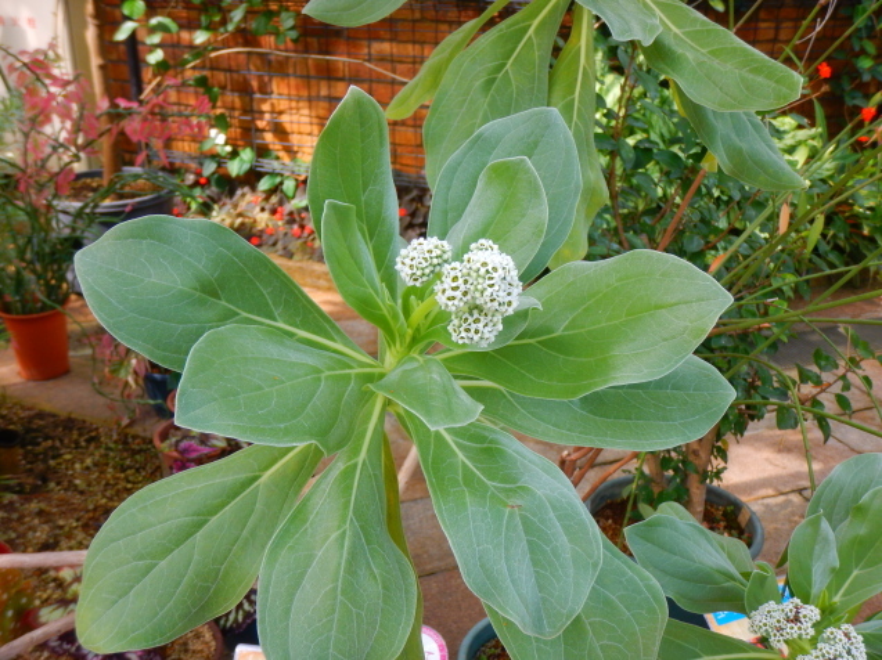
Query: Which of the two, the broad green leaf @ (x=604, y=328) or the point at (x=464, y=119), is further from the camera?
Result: point at (x=464, y=119)
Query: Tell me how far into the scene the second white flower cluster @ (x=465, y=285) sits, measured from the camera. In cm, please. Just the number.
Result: 53.7
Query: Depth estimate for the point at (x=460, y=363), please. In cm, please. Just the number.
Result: 59.0
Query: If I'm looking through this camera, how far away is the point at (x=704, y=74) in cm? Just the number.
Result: 61.8
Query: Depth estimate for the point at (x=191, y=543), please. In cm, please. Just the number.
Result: 57.3
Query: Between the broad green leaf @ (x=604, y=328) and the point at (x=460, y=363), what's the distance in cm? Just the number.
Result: 7.7
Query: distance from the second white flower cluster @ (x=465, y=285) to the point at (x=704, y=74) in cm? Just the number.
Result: 18.8
